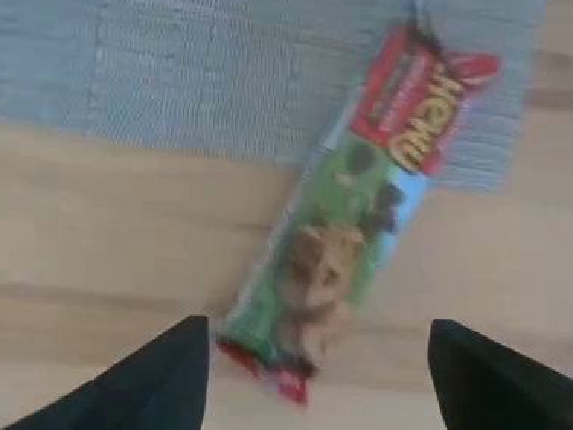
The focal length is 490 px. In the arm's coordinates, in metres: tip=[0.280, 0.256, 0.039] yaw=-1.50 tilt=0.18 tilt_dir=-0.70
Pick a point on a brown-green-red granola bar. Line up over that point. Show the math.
Brown-green-red granola bar: pixel (340, 259)
Going straight down, the gripper lands at: (297, 285)
Error right in the picture: about 0.013 m
Error up in the picture: about 0.007 m
Picture right, in the arm's axes = (cos(yaw), sin(yaw)) = (cos(-1.50), sin(-1.50)) = (0.071, -0.997)
Picture up, in the arm's axes = (-sin(yaw), cos(yaw)) = (0.997, 0.071)
Move = error right * picture right + error up * picture up = 0.013 * (0.071, -0.997) + 0.007 * (0.997, 0.071) = (0.008, -0.012) m
Goal = tip + move = (0.280, 0.256) + (0.008, -0.012) = (0.288, 0.244) m
Distance to move = sqrt(0.008^2 + (-0.012)^2) = 0.014 m
Lined up before moving (within 0.02 m)? 0.014 < 0.02, so yes
